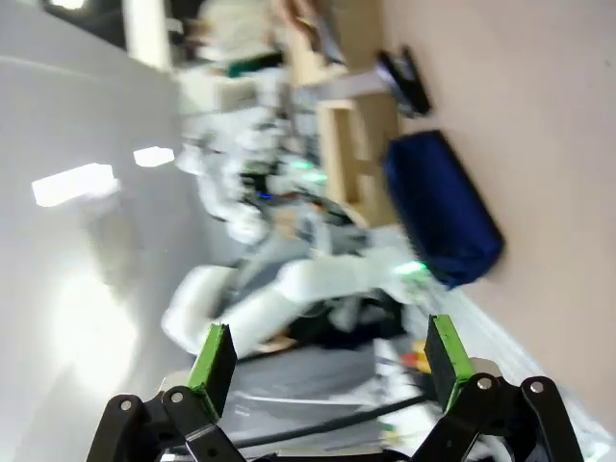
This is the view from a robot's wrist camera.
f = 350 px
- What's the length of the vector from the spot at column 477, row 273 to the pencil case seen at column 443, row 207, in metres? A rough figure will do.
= 0.09
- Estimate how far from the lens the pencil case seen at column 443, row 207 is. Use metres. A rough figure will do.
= 0.40
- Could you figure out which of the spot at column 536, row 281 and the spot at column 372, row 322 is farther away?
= spot at column 372, row 322
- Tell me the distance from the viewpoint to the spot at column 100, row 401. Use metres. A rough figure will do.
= 1.98
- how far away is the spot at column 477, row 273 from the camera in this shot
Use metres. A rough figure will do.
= 0.36
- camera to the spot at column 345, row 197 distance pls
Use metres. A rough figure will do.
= 0.79
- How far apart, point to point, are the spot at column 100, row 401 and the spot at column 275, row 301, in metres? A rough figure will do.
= 2.00
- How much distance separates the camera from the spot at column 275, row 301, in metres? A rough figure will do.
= 0.90
